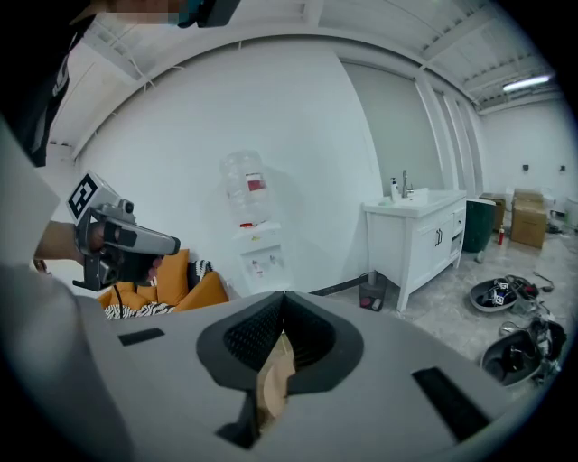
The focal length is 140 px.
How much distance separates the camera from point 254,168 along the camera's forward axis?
2.489 ft

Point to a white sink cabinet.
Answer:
(424, 239)

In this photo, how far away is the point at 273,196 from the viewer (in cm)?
101.6

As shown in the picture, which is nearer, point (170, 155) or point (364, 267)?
point (170, 155)

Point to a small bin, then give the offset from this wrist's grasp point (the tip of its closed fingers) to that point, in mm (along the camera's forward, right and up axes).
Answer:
[370, 293], offset (831, 683, -490)

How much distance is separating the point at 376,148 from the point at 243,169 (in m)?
1.268

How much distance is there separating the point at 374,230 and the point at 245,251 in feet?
3.332

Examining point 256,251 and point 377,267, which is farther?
point 377,267

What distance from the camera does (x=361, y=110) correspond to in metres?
0.916

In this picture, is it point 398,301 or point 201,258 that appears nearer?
point 398,301

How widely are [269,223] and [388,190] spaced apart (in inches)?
49.04

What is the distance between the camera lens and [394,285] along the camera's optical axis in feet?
3.471

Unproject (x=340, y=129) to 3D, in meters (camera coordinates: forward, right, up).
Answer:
(0.944, 0.436, 0.815)

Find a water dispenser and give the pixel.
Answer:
(253, 243)

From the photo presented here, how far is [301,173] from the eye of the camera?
0.998 metres

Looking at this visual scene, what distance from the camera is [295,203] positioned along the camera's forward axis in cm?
103.9

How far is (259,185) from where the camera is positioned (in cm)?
77.6

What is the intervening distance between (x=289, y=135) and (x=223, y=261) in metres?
1.159

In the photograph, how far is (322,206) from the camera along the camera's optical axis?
105.7 cm

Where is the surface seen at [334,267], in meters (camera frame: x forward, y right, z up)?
(1.175, 0.429, -0.370)
